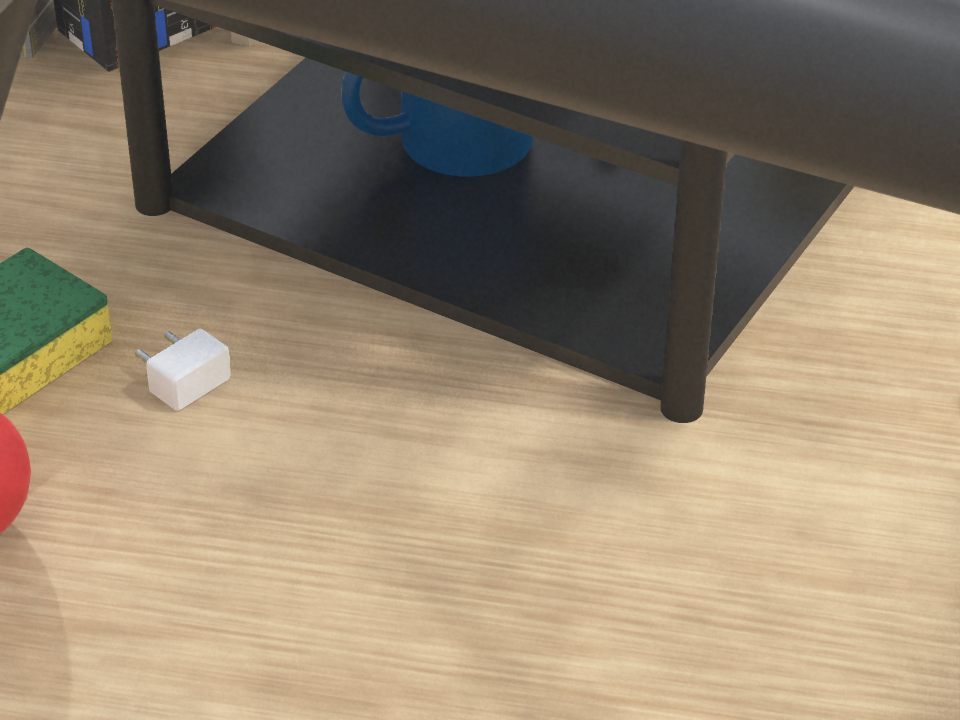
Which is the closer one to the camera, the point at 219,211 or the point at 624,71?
the point at 624,71

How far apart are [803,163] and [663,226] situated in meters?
0.57

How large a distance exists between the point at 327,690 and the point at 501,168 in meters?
0.37

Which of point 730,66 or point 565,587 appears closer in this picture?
point 730,66

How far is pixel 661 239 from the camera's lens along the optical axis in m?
1.23

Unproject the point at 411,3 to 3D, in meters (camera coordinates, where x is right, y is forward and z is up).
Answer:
(-0.018, 0.597, 0.092)

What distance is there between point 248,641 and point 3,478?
13.2 centimetres

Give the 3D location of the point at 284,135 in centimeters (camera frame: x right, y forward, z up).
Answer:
(-10.9, 129.3, 12.5)

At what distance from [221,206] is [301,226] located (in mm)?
47

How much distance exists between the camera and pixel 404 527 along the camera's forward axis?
3.537 ft

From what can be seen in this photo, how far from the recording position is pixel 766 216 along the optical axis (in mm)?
1241

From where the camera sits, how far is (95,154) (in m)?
1.30

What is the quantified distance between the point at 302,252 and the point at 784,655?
35.7 centimetres

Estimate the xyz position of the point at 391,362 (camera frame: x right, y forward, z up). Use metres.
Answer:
(-0.045, 1.165, -0.001)

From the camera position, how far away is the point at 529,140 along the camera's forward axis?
1.28m

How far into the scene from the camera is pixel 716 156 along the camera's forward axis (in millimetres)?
1028

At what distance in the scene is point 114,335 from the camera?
1.18 metres

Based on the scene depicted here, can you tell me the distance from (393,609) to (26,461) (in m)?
0.18

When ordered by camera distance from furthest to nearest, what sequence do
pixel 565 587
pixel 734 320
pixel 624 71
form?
pixel 734 320 → pixel 565 587 → pixel 624 71

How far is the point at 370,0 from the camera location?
595 mm

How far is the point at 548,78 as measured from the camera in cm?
62.1

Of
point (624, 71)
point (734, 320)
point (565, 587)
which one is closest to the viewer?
point (624, 71)

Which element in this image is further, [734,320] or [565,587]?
[734,320]
